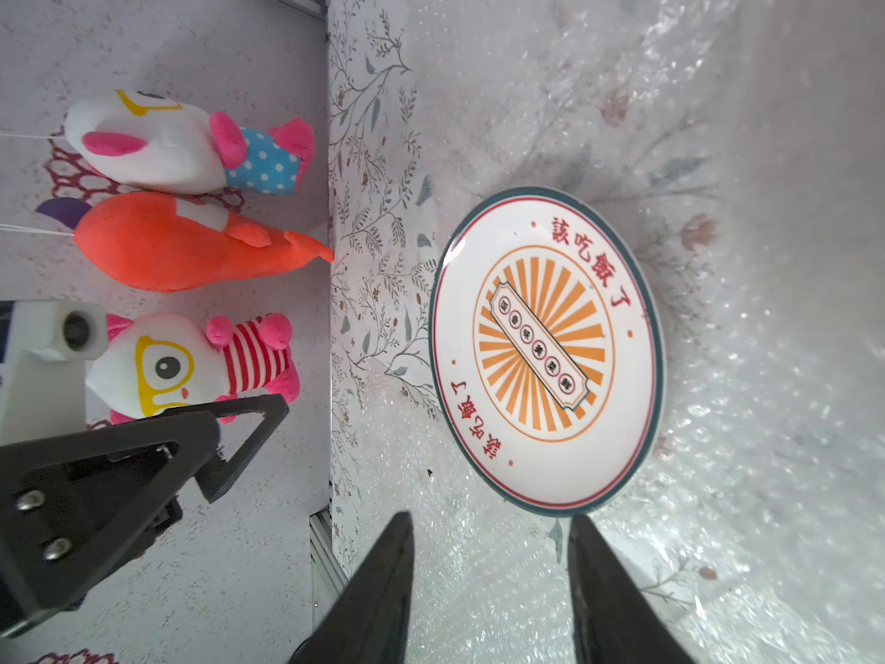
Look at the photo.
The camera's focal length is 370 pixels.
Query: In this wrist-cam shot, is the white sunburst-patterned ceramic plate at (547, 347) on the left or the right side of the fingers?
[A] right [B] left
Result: A
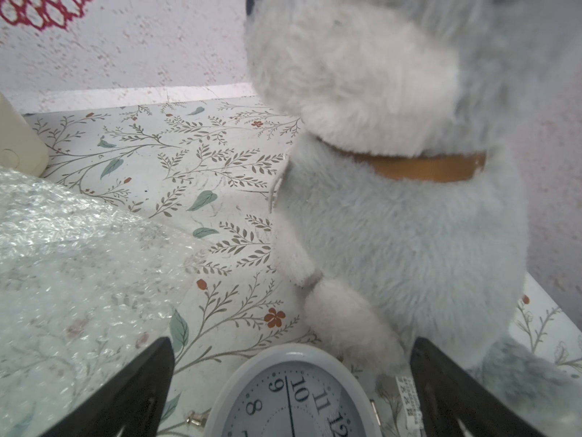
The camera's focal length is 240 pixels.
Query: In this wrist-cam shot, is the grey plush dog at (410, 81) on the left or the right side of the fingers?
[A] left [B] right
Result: B
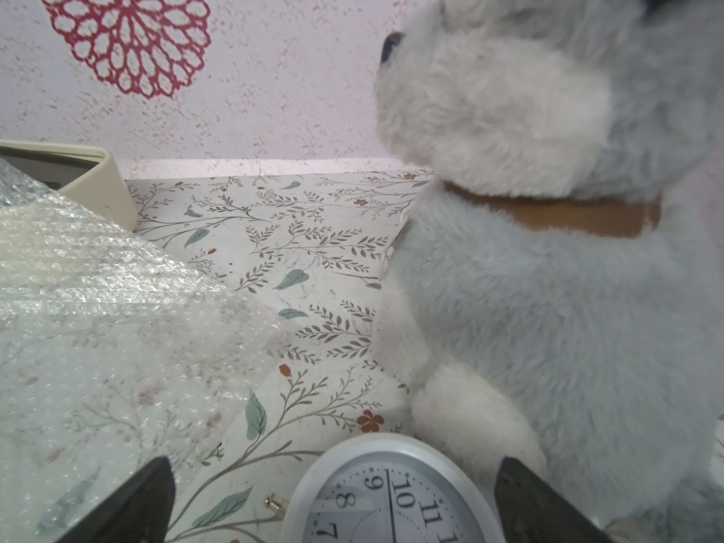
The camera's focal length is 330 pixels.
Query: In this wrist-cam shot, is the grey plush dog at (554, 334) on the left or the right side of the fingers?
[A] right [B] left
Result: A
